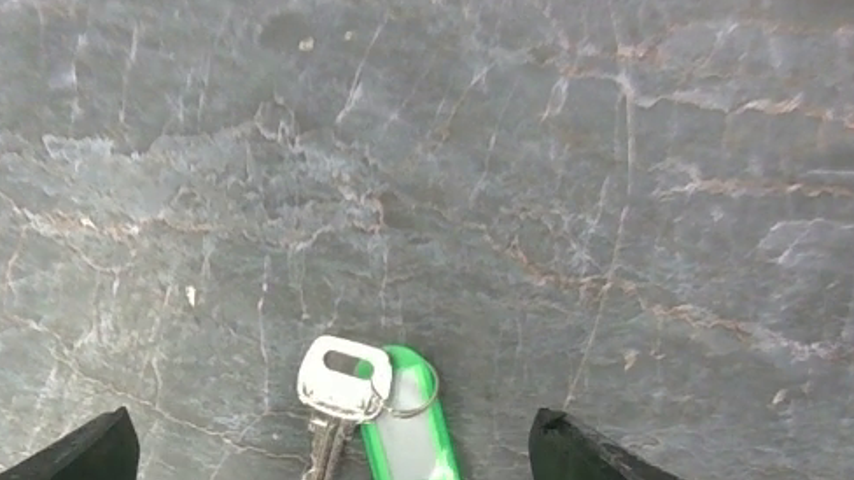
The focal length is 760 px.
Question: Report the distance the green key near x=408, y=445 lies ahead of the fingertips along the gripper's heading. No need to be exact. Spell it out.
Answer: Twenty-three millimetres.

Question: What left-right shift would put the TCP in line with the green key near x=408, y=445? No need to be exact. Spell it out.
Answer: Right nineteen millimetres.

